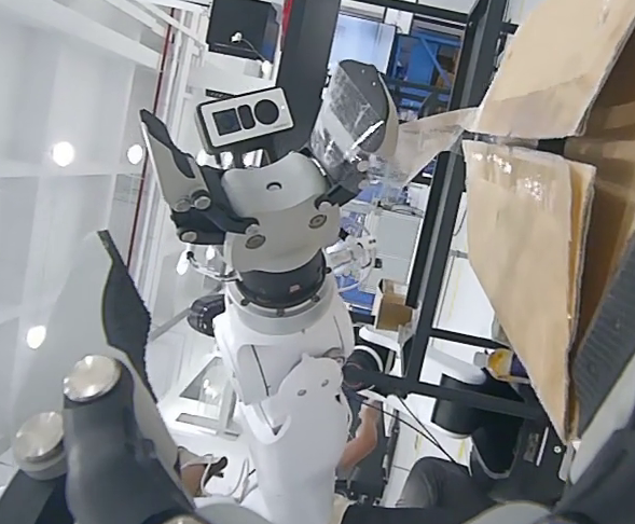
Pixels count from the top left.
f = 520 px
**Question:** What distance separates the point at [339, 121] from the camera (meters)?
**Answer:** 0.292 metres.

**Question:** Between the point at [313, 315] and the point at [47, 114], which is at greater depth?
**Answer:** The point at [47, 114].

**Question:** ok so the point at [309, 266] and the point at [460, 418], which one is further away from the camera in this shot
**Answer:** The point at [460, 418].

